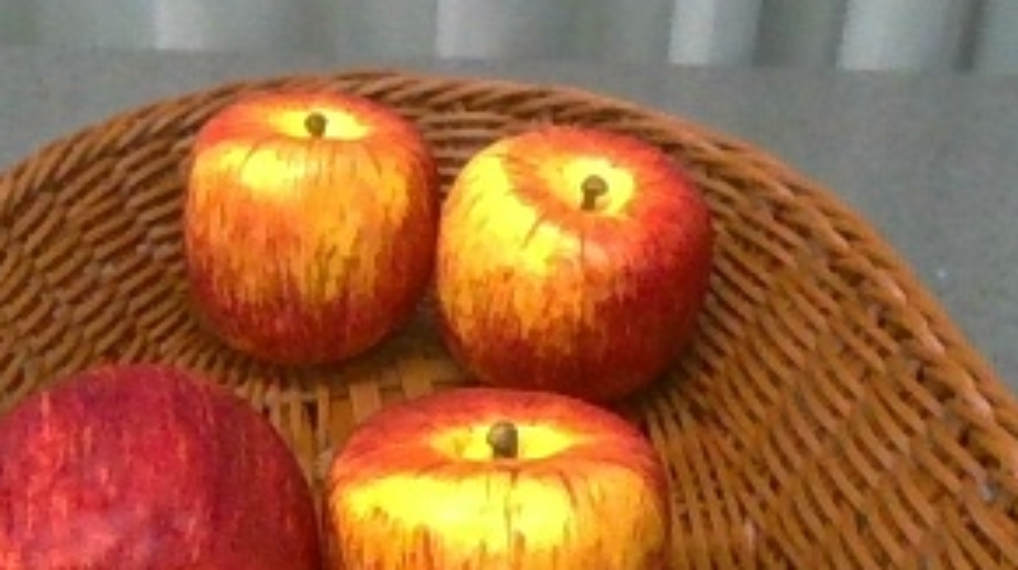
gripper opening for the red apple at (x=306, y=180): 2.6 inches
